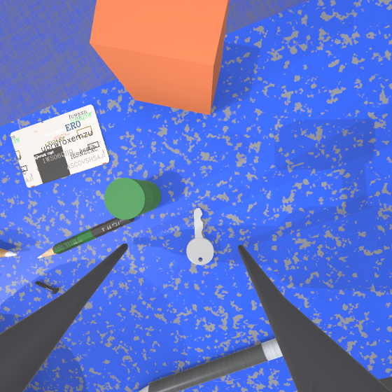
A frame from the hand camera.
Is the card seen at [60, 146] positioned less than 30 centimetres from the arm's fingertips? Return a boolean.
true
